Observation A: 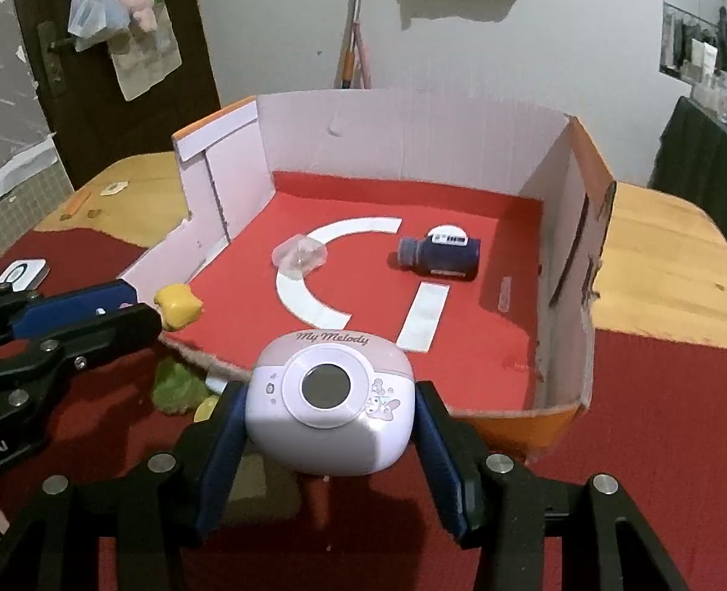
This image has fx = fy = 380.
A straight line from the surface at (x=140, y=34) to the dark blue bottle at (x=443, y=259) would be 1.35 m long.
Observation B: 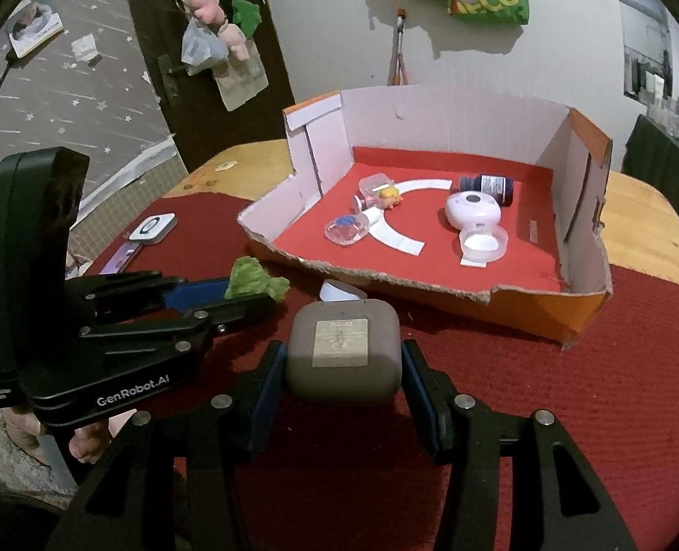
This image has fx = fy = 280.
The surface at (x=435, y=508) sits 0.10 m from the camera.
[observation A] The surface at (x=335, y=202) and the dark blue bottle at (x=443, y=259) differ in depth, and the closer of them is the dark blue bottle at (x=443, y=259).
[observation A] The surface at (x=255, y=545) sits 0.14 m from the camera.
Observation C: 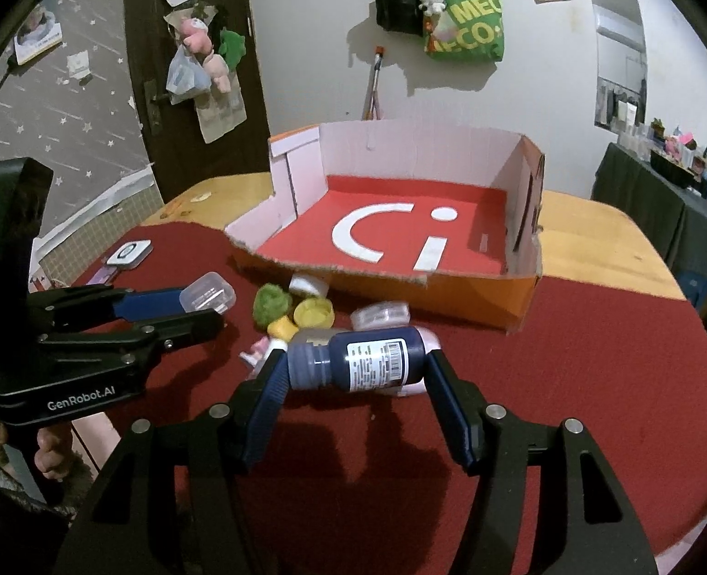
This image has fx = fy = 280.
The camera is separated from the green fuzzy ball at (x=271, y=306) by 0.20 m.
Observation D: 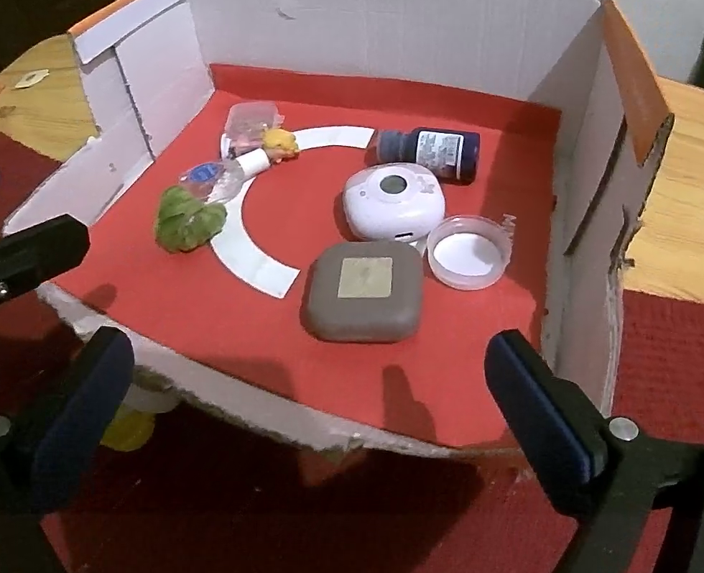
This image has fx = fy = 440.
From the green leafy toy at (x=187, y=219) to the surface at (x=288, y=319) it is 0.07 m.
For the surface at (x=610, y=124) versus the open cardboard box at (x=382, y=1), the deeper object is the open cardboard box at (x=382, y=1).
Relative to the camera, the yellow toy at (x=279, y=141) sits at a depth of 0.25 m.
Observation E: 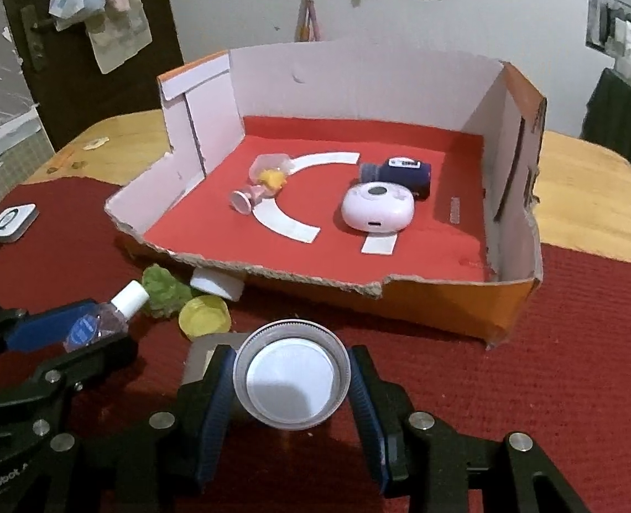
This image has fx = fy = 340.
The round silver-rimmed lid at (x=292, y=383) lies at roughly 0.12 m from the camera.
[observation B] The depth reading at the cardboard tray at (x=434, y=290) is 0.13 m.
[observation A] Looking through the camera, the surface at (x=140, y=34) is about 0.89 m away.
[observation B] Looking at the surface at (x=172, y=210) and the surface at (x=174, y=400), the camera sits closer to the surface at (x=174, y=400).
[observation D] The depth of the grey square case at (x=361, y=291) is 0.18 m.
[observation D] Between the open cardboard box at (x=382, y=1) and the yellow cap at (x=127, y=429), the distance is 0.26 m.
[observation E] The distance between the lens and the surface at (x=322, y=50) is 0.28 m.
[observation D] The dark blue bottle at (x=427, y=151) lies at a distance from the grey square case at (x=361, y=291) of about 0.09 m.
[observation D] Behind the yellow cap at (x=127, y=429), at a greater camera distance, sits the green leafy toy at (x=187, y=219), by 0.05 m.
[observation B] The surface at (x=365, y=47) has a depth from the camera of 1.02 m.
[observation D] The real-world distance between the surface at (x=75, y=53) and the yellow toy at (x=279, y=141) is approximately 0.13 m.
